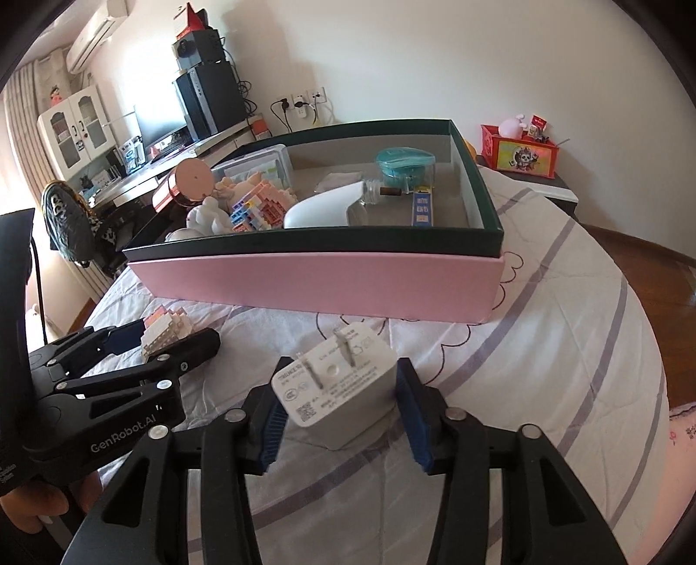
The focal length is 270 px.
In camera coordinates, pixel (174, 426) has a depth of 9.0 cm.
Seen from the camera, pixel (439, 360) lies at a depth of 12.4 cm.
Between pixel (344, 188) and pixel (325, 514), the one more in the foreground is pixel (325, 514).
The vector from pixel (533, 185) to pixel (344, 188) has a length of 106.9 cm.
